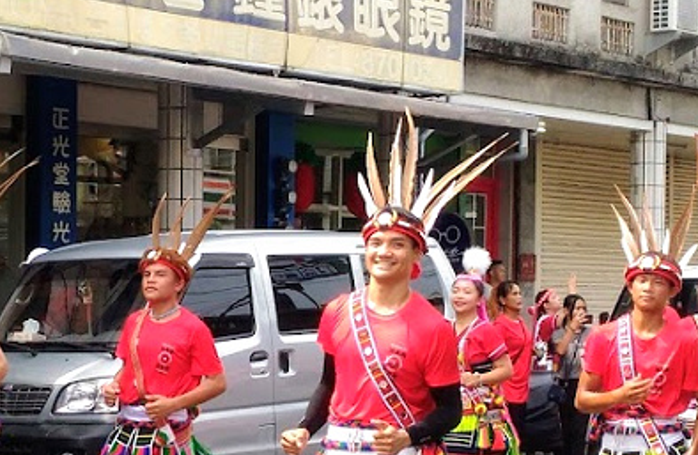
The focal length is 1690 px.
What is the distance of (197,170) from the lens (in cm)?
1772

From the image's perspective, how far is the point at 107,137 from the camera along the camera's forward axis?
18.3m

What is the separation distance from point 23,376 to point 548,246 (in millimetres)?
14467

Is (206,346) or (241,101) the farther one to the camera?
(241,101)

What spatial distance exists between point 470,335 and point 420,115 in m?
7.43

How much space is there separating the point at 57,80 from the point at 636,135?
966 cm

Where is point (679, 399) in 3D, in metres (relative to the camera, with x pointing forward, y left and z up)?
(7.37, -1.44, -0.75)

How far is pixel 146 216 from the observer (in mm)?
18677

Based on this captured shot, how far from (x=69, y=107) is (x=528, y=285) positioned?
8432 millimetres

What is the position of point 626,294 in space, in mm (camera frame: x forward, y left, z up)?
(16537, -2703, -658)

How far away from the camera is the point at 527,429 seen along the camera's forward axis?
14448 mm

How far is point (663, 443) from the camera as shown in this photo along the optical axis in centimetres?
732

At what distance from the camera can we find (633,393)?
279 inches

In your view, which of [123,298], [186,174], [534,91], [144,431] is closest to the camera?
[144,431]

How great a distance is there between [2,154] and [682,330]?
36.7 ft

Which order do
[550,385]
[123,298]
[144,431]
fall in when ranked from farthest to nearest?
[550,385] → [123,298] → [144,431]

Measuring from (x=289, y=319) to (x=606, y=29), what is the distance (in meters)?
13.4

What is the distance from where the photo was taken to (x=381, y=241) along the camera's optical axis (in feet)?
20.4

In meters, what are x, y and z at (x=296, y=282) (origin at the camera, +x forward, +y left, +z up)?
(11.49, 0.36, -0.37)

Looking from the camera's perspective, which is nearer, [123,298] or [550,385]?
[123,298]

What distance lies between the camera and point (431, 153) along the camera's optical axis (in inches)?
858

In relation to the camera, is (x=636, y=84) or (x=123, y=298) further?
(x=636, y=84)

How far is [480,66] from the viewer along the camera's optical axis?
68.0 ft
